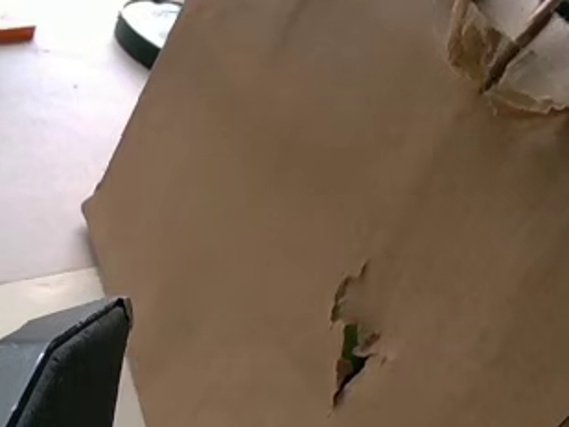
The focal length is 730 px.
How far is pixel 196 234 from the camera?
8.86 inches

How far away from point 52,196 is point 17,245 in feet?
0.131

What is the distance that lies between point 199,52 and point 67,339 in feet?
0.572

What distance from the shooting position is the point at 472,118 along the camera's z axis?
15.2cm

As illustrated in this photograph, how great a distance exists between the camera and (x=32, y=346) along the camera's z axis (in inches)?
3.10

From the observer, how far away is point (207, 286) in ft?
0.702

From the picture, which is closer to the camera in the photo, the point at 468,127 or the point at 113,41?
the point at 468,127

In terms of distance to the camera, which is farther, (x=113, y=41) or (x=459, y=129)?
(x=113, y=41)

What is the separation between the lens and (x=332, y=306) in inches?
6.76

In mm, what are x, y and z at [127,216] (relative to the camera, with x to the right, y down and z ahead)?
(-55, 2, 258)

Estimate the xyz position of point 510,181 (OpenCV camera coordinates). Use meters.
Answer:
(0.044, -0.006, 0.141)

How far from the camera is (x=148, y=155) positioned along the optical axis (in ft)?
0.841

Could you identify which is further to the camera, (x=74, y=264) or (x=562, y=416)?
(x=74, y=264)

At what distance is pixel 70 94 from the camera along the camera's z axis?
0.408 meters

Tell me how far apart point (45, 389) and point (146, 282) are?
0.170m

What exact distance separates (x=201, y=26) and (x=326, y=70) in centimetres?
7.0

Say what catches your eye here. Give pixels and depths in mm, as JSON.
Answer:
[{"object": "small tear", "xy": [352, 341], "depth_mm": 164}]

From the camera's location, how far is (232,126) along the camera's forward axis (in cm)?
22.1
